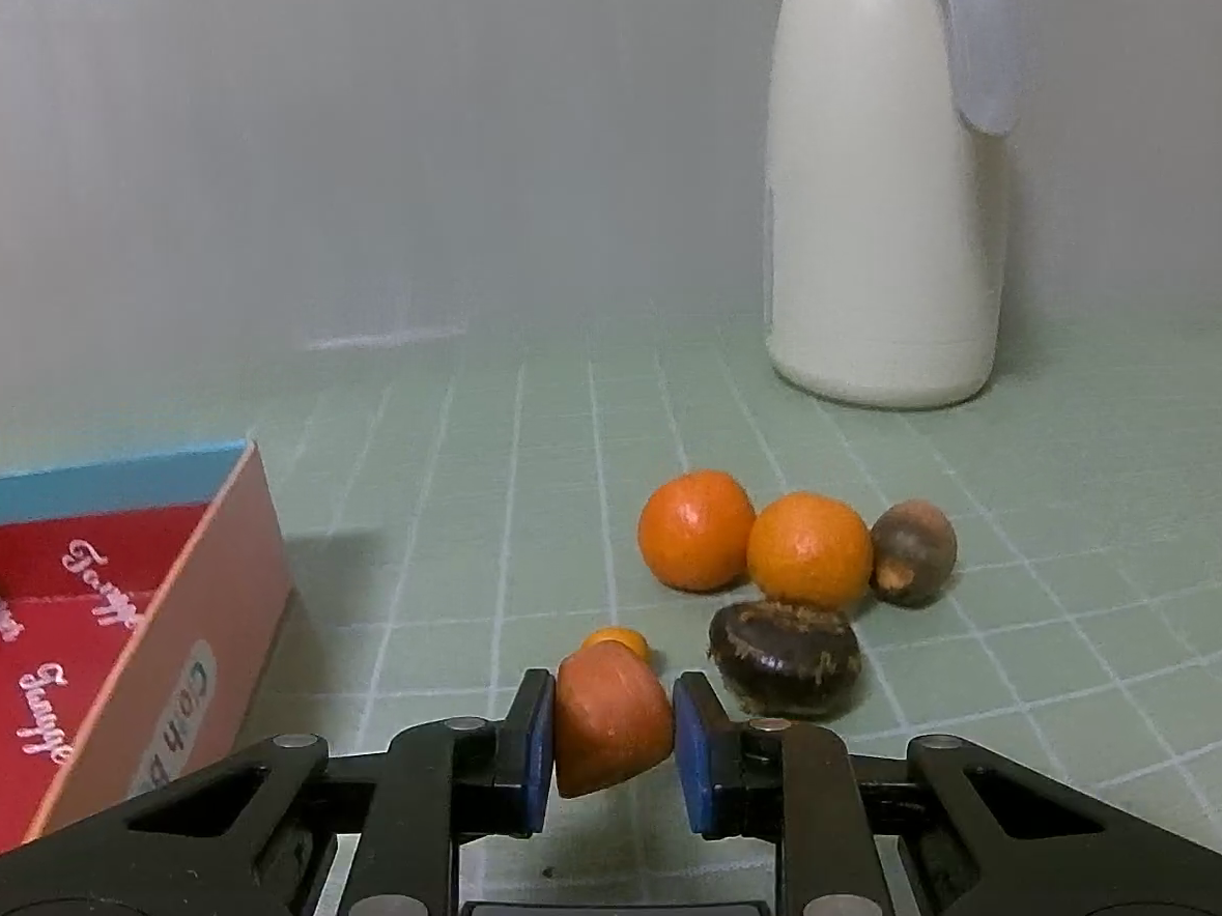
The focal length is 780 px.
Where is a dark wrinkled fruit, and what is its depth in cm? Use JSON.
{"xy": [792, 660], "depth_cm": 18.0}
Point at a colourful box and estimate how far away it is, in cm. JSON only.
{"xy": [55, 641], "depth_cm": 22.9}
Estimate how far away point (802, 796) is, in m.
0.082
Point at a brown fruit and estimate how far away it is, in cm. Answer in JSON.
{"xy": [614, 717], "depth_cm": 13.1}
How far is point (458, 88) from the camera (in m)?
0.394
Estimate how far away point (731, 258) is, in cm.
44.7
